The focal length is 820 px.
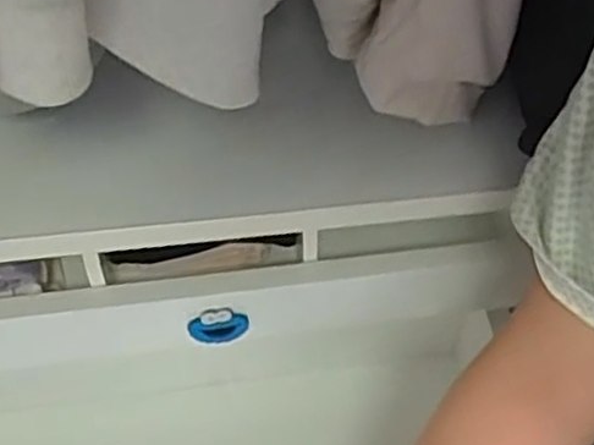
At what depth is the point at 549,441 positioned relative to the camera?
0.413 m

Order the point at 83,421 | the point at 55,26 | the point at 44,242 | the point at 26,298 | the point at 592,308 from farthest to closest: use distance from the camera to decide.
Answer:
the point at 83,421
the point at 26,298
the point at 44,242
the point at 592,308
the point at 55,26

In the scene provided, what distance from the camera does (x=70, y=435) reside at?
2.398 feet

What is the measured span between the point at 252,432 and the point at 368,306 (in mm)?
269

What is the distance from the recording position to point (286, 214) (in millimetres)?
444

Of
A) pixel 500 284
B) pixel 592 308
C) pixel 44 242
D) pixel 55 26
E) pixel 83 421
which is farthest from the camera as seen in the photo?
pixel 83 421

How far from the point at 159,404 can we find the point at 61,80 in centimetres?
49.3

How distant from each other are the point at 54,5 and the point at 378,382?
0.530 meters

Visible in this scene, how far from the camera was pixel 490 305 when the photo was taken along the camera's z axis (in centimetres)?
57.1

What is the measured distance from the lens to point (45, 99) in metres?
0.299

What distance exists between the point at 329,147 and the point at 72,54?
22.6 centimetres

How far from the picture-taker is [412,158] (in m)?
0.482

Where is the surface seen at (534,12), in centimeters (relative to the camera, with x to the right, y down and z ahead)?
(11.5, -10.1, 40.0)

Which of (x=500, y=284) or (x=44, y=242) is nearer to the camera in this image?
(x=44, y=242)

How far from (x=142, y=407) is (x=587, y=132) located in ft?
1.703

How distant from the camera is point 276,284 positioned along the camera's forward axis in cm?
51.5

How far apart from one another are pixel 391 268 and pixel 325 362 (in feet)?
0.702

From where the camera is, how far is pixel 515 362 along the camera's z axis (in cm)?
40.6

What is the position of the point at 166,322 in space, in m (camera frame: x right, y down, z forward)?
(-0.082, 0.063, 0.522)

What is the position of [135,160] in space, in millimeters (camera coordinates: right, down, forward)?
(-91, -34, 466)

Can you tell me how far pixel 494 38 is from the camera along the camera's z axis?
0.397 metres

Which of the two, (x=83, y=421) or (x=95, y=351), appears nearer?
(x=95, y=351)

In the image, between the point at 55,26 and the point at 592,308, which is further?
the point at 592,308
